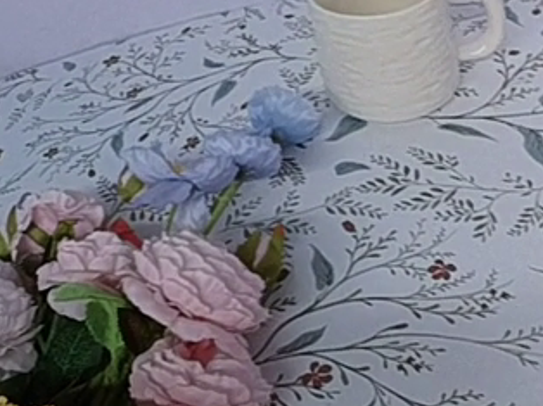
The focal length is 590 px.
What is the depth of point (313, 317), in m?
0.318
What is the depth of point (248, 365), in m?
0.276
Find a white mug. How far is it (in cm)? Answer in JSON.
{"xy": [391, 52], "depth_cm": 32.6}
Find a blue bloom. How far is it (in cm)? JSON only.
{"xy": [284, 116], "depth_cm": 36.4}
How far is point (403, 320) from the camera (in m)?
0.297
